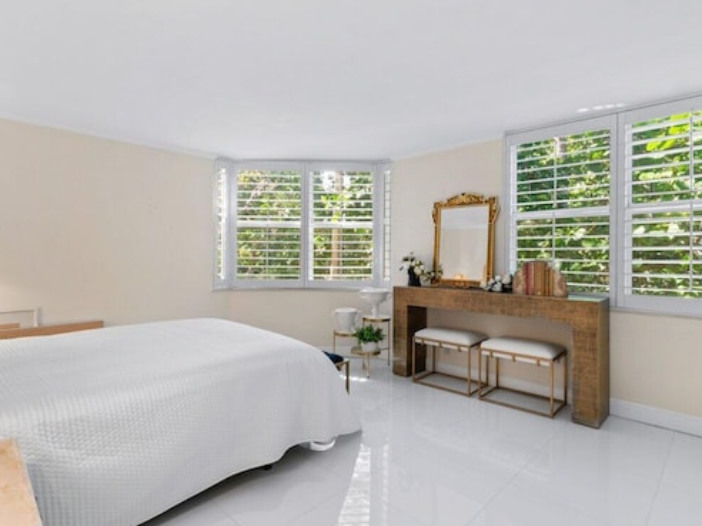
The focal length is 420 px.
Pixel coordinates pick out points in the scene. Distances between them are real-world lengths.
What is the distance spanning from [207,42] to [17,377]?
1919 millimetres

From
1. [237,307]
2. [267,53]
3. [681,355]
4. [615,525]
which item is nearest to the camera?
[615,525]

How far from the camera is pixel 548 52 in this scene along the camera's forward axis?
231 cm

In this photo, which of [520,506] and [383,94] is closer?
[520,506]

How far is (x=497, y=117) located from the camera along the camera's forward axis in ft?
11.2

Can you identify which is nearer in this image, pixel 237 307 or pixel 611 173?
pixel 611 173

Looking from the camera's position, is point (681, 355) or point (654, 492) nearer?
point (654, 492)

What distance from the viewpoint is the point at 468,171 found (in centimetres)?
410

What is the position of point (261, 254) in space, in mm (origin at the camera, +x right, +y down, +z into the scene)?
(-1028, -102, 4878)

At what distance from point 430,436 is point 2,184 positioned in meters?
3.87

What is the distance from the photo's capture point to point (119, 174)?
4076 mm

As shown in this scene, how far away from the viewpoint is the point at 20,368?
7.02 ft

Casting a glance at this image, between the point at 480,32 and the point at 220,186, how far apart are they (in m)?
3.49

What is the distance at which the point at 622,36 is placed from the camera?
213cm

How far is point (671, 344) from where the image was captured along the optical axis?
117 inches

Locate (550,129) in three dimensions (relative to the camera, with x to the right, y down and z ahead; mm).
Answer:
(1699, -1144, 3528)

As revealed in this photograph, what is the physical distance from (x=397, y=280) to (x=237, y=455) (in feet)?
9.51

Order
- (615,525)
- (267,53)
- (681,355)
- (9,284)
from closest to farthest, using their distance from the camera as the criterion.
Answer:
(615,525), (267,53), (681,355), (9,284)

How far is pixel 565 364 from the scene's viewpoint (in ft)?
11.2

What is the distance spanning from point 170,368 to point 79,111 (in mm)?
2483

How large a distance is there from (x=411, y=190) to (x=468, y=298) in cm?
148

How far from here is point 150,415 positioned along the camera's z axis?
1.91 meters

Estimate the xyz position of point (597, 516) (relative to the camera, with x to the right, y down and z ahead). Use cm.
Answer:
(118, 121, 200)
